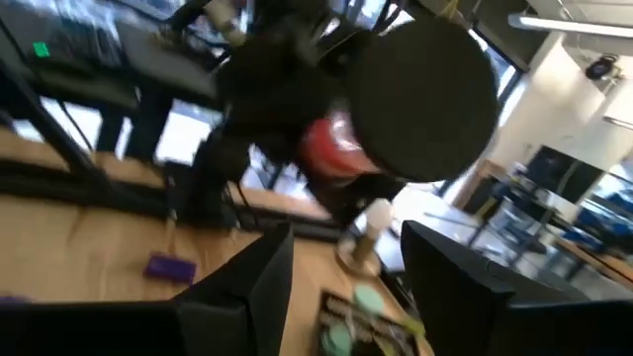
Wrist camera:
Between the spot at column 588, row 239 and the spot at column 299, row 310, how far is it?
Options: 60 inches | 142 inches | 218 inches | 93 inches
142 inches

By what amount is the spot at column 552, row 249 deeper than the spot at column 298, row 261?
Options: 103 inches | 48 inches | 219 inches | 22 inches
103 inches

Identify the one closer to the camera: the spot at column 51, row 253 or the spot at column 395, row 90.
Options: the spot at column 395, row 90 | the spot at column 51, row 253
the spot at column 395, row 90

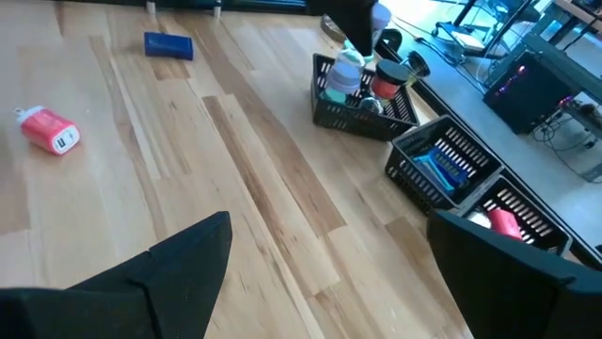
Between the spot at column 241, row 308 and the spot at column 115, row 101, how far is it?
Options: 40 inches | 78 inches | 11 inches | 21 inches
11 inches

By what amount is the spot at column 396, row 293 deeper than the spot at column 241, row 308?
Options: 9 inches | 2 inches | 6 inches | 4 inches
2 inches

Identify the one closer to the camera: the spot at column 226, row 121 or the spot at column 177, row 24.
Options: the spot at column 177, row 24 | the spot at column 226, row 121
the spot at column 226, row 121

